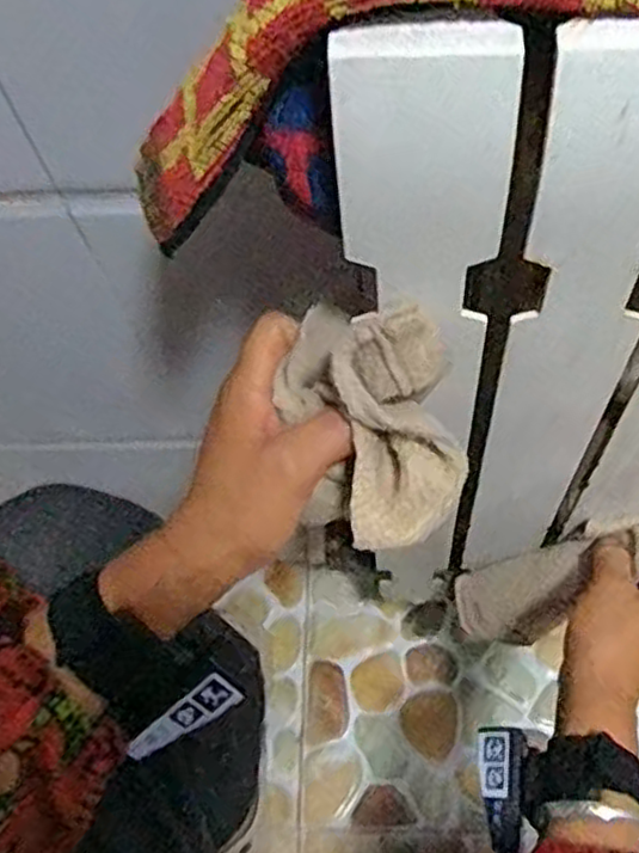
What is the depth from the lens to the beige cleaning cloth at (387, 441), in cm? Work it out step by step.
Edge pixels: (369, 312), (369, 551)
Physical size across the line of sight: about 10.6 cm
Size in pixels = 551 - 312 = 239 px
Focal length: about 810 px
Depth = focal length * physical size / size in pixels = 810 * 10.6 / 239 = 35.9 cm
